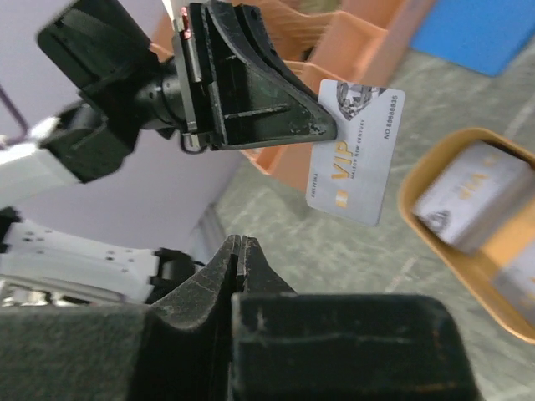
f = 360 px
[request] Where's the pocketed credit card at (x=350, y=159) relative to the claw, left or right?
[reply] Right, no doubt.
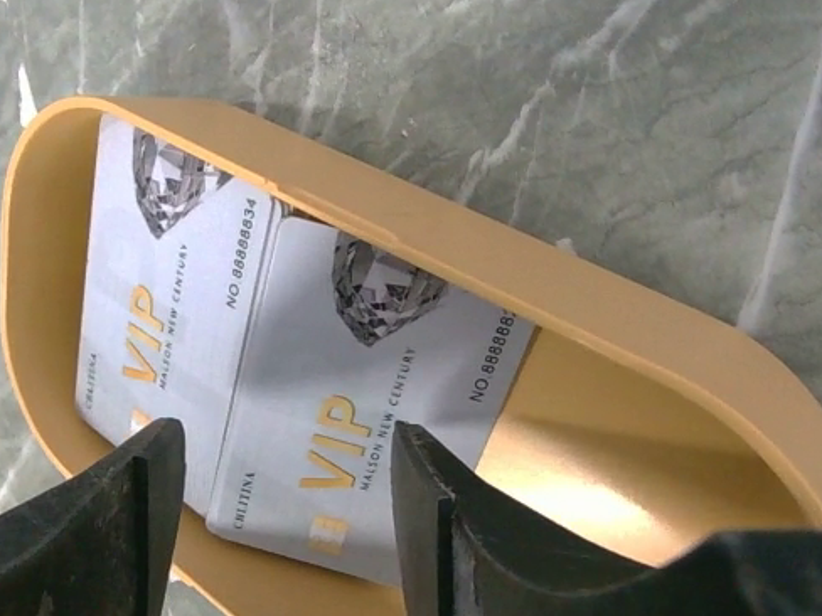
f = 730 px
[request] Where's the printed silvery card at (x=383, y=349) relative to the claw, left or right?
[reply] Right, no doubt.
